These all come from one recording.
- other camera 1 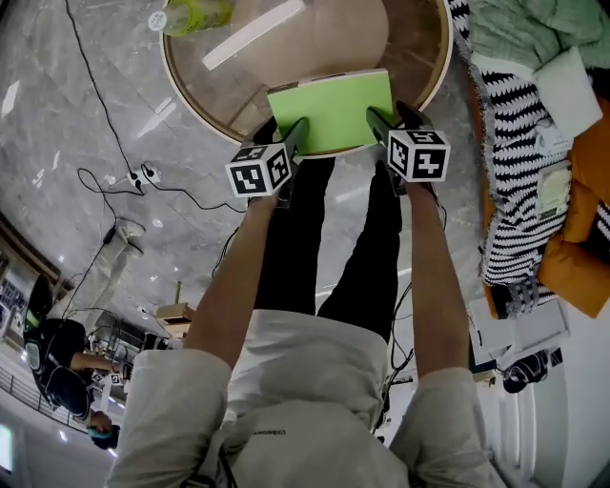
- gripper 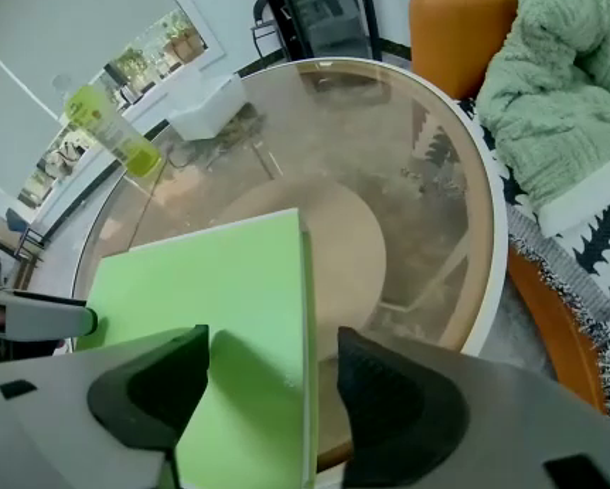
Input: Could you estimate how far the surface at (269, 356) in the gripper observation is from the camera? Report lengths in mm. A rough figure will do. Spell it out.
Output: ninety-eight millimetres
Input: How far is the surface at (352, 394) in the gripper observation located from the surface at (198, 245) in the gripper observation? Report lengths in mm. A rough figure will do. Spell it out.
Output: one hundred fifteen millimetres
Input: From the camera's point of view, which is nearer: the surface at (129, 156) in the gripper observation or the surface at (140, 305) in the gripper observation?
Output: the surface at (140, 305) in the gripper observation
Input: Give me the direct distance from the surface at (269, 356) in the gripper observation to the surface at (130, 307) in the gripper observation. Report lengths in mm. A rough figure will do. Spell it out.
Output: one hundred eight millimetres
